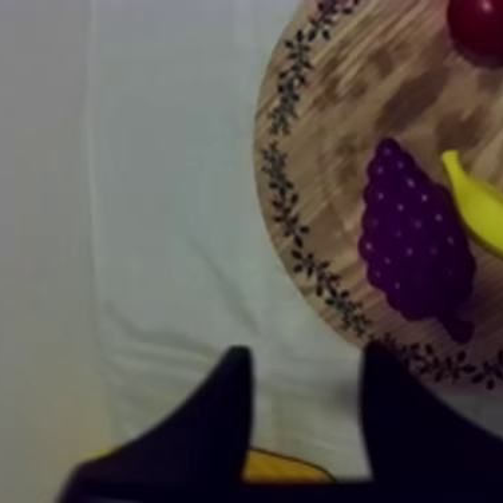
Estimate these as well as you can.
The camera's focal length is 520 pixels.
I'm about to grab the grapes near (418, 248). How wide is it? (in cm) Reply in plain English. In reality, the grapes near (418, 248) is 6.6 cm wide.
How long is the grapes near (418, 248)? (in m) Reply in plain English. The overall length of the grapes near (418, 248) works out to 0.121 m.
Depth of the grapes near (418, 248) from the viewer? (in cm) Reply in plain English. The grapes near (418, 248) appears at a camera distance of 30.5 cm.
